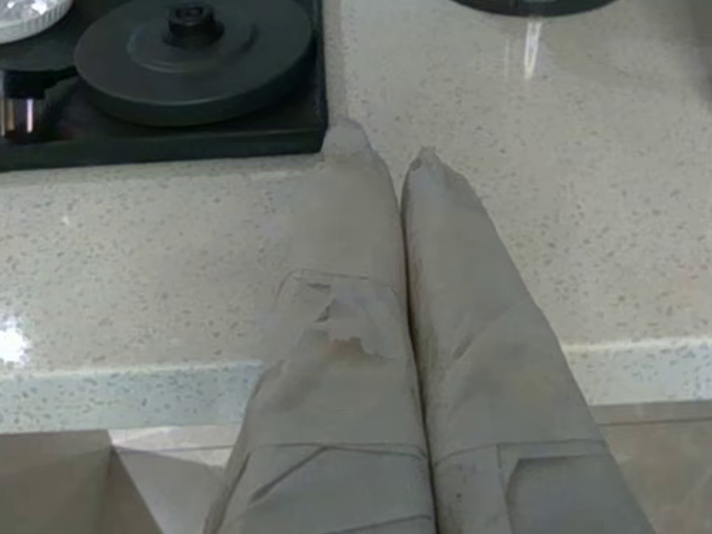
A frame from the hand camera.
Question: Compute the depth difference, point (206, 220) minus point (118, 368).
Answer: approx. 5.9 cm

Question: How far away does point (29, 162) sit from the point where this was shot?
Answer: approx. 44.8 cm

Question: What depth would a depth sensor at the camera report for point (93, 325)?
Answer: approx. 36.7 cm

